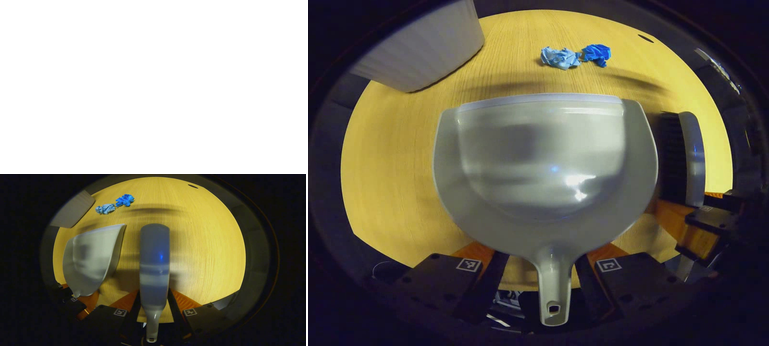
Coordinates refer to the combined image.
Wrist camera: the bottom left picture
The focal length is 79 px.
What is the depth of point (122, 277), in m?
0.138
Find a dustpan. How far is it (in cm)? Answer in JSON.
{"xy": [90, 257], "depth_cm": 13.7}
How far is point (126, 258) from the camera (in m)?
0.132
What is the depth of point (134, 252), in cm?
13.0
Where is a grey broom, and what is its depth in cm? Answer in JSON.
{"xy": [154, 255], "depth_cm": 8.1}
